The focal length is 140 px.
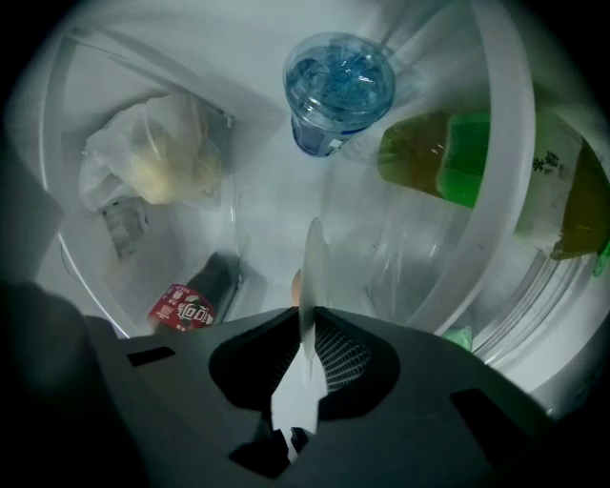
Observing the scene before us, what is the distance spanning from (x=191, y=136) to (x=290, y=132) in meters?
0.17

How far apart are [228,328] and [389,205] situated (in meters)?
0.34

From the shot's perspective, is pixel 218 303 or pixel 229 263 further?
pixel 229 263

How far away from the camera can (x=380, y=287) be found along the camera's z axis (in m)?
0.38

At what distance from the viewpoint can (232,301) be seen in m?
0.31

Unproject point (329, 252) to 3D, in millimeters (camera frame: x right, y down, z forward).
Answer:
(57, 25, 348)

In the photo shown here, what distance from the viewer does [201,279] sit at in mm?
234

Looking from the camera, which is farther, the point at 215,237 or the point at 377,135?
the point at 215,237

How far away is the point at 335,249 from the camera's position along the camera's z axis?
1.131ft

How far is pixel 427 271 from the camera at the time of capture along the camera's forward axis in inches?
13.51

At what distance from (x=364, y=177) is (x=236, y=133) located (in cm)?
26.4

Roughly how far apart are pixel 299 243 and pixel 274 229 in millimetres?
66

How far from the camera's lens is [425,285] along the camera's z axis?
0.34m

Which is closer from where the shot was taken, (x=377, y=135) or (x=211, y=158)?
(x=211, y=158)

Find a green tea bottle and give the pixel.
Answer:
(466, 172)

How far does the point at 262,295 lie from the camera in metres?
0.34

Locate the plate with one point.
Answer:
(312, 254)

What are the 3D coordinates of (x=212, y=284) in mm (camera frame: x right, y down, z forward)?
(-181, 83, 245)

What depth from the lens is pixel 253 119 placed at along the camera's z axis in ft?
0.69
